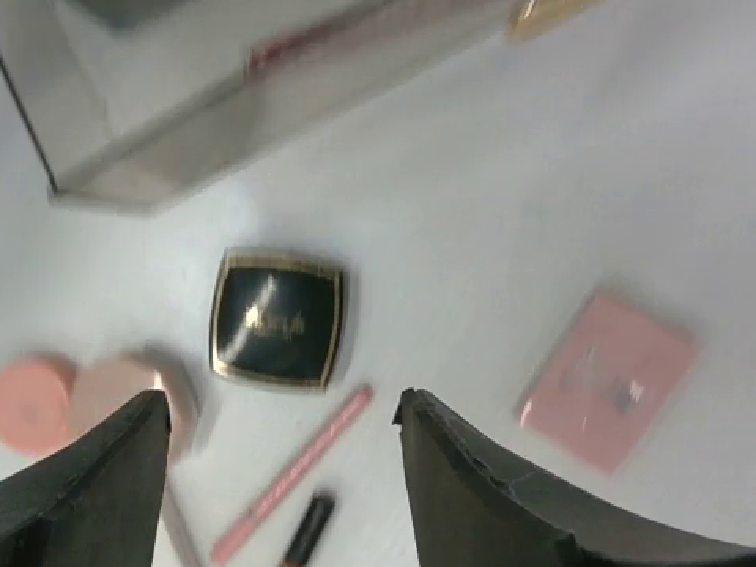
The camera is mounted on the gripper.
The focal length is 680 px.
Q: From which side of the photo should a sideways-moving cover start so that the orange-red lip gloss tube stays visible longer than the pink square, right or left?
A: right
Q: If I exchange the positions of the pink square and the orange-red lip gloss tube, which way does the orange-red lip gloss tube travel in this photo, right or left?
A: right
